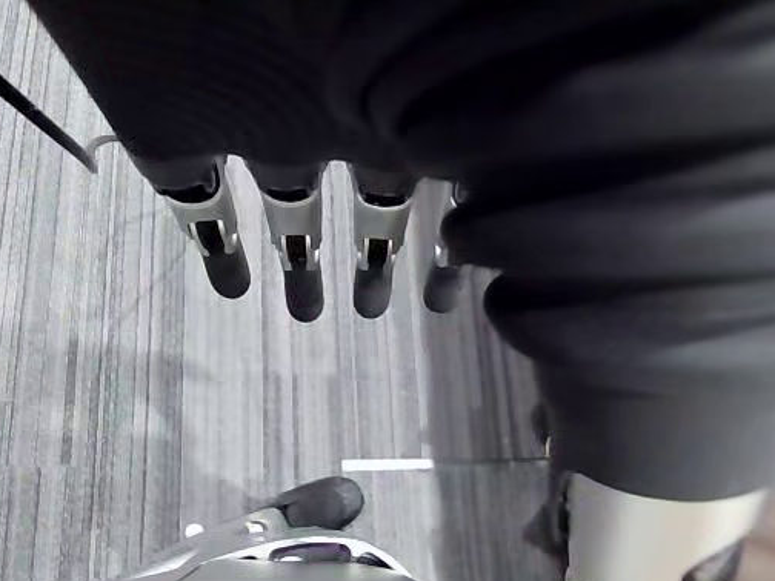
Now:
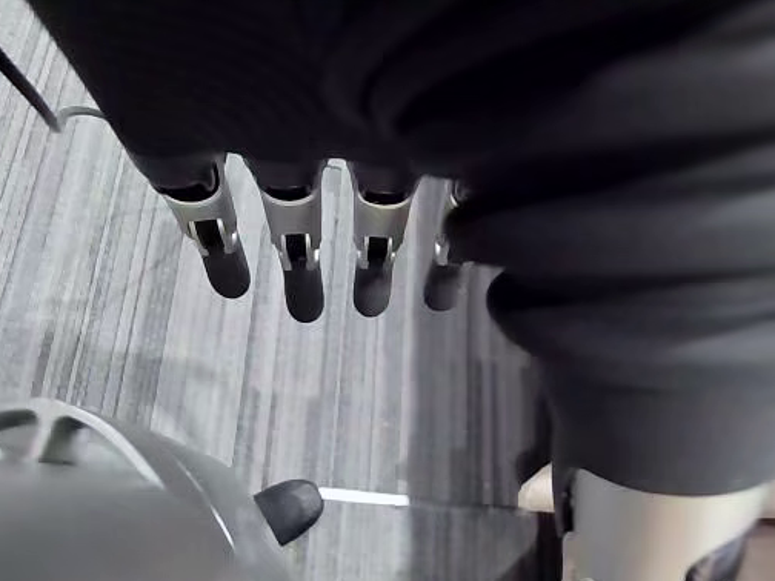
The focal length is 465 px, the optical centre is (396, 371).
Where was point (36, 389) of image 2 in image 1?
[69, 396]
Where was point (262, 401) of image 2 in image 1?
[283, 384]
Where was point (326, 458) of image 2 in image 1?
[351, 432]
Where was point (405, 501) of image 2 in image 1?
[430, 464]
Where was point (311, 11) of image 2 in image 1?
on the gripper
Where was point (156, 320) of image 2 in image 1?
[172, 316]
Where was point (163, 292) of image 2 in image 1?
[175, 288]
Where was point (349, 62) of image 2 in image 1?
on the gripper
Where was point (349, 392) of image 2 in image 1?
[366, 367]
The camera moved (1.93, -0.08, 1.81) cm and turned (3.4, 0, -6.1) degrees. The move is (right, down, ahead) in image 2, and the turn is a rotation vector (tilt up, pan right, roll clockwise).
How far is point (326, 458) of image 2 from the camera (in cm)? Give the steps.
Same point in image 1: (351, 432)
Lens distortion: small
Corrected for the turn = (351, 432) rotated by (-3.4, 0, 6.1) degrees = (343, 455)
Parallax in x = 343 - 326 = 17 px
Pixels from centre = 343 - 396 = -53 px
Depth = (focal length · move right - pixels from centre · move ahead) / parallax = (465 · 1.93 - (-53) · 1.81) / 17 = (897.45 - (-95.93)) / 17 = 993.38 / 17 = 58.4 cm
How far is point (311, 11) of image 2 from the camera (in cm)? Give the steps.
Same point in image 1: it moves with the camera, so can't triangulate
Depth by eye ≈ 5.4 cm
